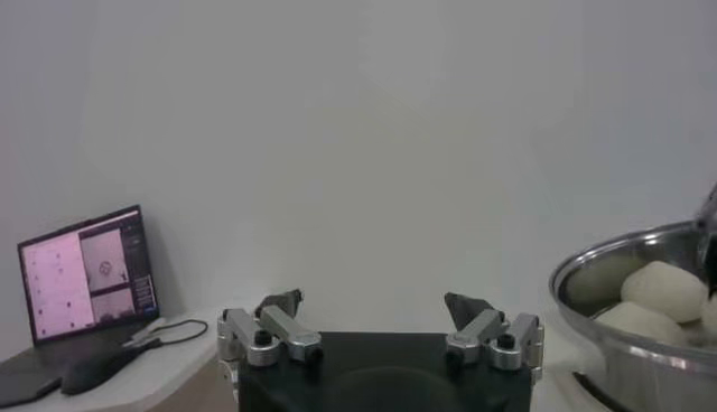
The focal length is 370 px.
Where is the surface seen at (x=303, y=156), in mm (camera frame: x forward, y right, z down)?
(720, -111, -100)

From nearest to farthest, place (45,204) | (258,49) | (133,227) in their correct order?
(258,49)
(133,227)
(45,204)

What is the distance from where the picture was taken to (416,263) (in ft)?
2.274

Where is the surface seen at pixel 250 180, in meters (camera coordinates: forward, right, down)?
(0.749, -0.223, -0.054)

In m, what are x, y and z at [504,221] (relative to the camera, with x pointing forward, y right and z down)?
(0.648, 0.255, 0.024)

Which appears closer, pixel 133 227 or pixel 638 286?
pixel 638 286

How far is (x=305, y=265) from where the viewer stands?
74.2 cm

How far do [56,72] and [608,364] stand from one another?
111.8 cm

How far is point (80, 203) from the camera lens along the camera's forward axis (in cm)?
84.3

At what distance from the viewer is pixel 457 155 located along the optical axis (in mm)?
654

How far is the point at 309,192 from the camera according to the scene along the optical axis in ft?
2.376

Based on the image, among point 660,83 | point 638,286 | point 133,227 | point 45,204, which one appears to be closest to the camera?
point 638,286

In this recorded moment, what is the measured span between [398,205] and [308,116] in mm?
242

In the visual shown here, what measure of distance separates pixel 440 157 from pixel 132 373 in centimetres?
58.7

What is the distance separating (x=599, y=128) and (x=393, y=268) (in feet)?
1.384

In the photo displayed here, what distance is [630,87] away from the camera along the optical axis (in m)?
0.575

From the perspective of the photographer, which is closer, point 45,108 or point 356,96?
point 356,96

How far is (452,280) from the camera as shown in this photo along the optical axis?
2.238 ft

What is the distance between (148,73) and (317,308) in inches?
24.06

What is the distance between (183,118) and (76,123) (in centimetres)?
27.8

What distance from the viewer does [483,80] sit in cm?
63.0

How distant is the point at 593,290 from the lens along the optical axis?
0.414 metres

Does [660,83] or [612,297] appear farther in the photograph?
[660,83]
